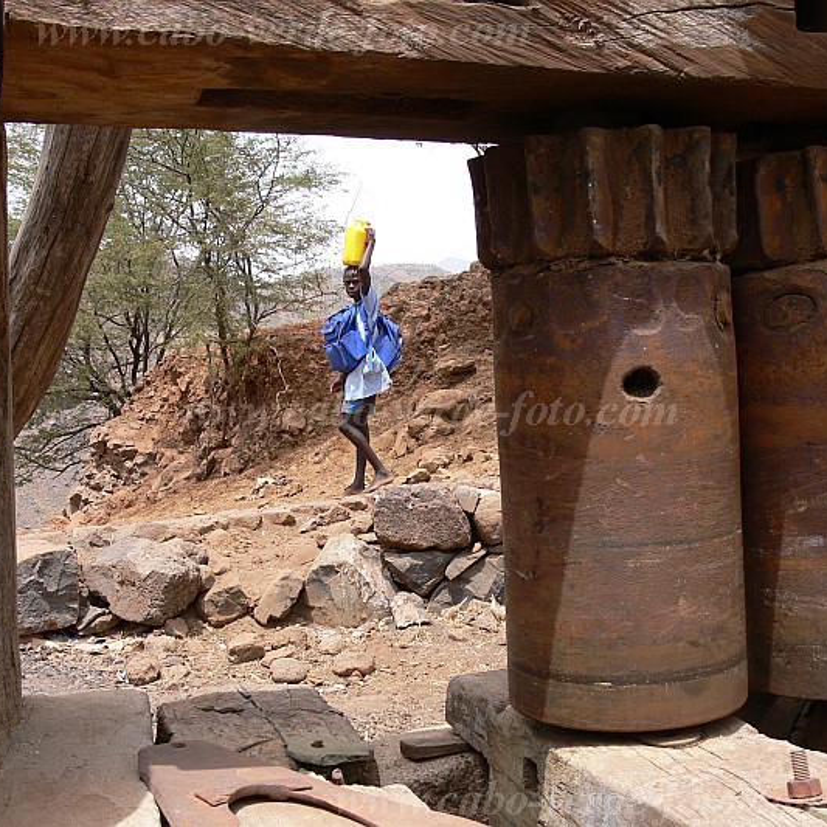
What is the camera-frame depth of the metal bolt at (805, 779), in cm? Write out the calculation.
Edges: (803, 749), (803, 800)
Physical size parallel to the image plane ≈ 10.7 cm
Apparent size = 800 − 749 = 51 px
Focal length ≈ 1020 px
Depth = focal length × physical size ÷ apparent size = 1020 × 10.7 ÷ 51 = 214.0 cm
